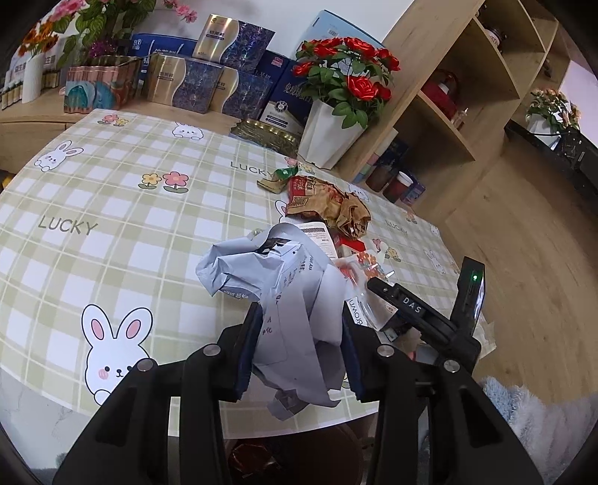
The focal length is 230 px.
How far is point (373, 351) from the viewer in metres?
0.077

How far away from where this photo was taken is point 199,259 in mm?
243

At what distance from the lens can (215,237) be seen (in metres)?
0.275

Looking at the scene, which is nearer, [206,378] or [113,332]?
[206,378]

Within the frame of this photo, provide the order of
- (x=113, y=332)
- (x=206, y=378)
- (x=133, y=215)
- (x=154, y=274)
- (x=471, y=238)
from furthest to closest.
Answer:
(x=471, y=238) > (x=133, y=215) > (x=154, y=274) > (x=113, y=332) > (x=206, y=378)

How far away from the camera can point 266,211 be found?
1.180ft

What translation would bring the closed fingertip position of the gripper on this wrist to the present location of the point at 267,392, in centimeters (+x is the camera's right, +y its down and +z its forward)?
(-2.8, 10.0, 5.2)

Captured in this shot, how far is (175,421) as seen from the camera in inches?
4.89

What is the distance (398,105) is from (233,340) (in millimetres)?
680

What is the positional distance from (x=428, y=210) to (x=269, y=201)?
2.467 feet

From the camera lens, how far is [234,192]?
354 mm

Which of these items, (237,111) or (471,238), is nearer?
(237,111)

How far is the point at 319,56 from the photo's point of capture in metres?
0.421

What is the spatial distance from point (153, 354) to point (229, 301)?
3.87 inches

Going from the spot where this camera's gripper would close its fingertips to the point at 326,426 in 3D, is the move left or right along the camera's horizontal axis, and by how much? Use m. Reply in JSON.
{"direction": "right", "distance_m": 0.030}

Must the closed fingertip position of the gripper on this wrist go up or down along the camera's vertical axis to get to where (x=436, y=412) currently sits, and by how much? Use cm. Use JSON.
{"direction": "down", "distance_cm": 1.9}

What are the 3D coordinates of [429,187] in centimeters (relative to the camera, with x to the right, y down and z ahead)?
(56.3, -25.8, 84.6)

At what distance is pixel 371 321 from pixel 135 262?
288 mm

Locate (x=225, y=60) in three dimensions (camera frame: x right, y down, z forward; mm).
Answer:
(-220, -569, 500)

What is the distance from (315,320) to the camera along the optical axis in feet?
0.338

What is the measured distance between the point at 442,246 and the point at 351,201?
617 millimetres

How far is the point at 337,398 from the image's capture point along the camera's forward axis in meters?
0.208

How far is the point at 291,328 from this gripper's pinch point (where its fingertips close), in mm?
32

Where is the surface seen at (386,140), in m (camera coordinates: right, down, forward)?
(0.278, -0.337, 0.628)

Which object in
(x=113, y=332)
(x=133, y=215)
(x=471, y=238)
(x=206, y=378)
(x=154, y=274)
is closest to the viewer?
(x=206, y=378)

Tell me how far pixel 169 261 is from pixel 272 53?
2.398ft

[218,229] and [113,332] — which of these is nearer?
[113,332]
